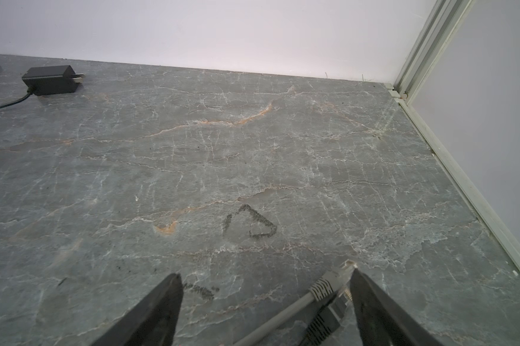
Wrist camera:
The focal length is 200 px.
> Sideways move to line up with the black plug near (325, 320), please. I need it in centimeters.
4.2 centimetres to the right.
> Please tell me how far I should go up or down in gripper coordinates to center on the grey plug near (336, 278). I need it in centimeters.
5.9 centimetres down.
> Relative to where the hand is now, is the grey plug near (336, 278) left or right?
Right.
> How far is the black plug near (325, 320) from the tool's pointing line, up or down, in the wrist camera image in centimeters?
6.0 centimetres down.
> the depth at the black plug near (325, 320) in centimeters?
13.7 centimetres.
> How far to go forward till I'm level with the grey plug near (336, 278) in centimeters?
4.6 centimetres.
